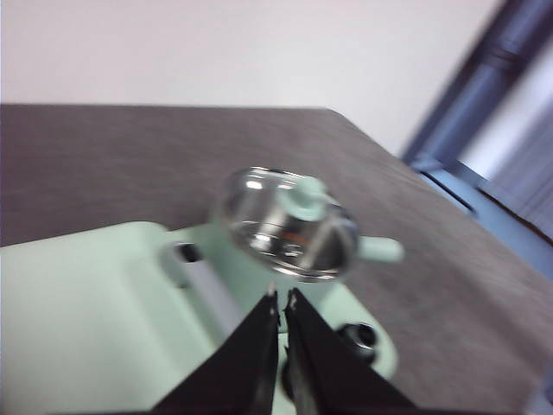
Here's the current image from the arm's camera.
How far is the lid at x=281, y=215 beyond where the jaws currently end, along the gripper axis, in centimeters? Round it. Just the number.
26
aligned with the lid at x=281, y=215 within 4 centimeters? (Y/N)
N
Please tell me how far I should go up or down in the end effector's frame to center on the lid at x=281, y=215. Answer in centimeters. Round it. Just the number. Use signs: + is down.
7
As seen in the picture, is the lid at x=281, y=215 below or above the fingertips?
above
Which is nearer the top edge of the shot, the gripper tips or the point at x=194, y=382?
the gripper tips
